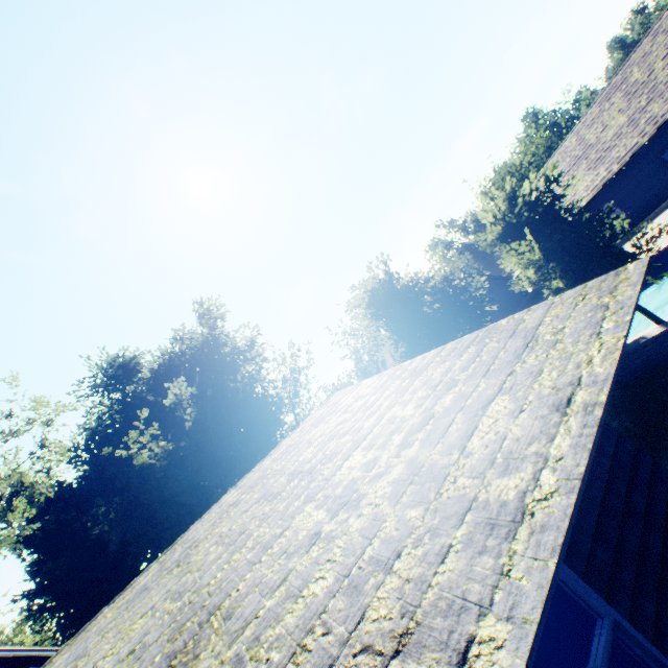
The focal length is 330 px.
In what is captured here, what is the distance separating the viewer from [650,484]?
3.97 metres

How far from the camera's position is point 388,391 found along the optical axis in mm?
6023

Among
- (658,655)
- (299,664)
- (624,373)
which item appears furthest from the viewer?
(624,373)

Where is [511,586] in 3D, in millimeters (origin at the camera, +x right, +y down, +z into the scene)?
(841, 1192, 1579)

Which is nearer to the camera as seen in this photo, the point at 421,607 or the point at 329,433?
the point at 421,607

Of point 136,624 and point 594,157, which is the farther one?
point 594,157

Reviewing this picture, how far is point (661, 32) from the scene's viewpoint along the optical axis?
67.6 ft

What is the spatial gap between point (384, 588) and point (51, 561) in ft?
133

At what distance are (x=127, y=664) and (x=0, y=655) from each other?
10748 mm

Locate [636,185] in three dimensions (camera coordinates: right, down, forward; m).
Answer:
(19.66, -9.68, 21.73)

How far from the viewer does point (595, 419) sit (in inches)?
84.1

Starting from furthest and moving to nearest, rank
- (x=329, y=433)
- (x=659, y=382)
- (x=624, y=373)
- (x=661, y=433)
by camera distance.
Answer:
(x=624, y=373) → (x=659, y=382) → (x=661, y=433) → (x=329, y=433)

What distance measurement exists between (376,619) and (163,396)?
48.4 m

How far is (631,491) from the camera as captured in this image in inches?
152

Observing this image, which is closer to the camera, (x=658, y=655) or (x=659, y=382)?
(x=658, y=655)

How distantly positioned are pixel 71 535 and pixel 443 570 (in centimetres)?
4140

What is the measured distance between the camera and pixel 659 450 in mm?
6613

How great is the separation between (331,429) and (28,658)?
1327 cm

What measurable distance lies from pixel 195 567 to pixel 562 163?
112ft

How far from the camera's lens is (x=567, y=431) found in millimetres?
2207

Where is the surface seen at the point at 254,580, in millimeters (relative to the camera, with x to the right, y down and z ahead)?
(-789, 2439, 3301)

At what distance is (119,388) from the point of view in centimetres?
4500

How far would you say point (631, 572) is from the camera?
3303 millimetres
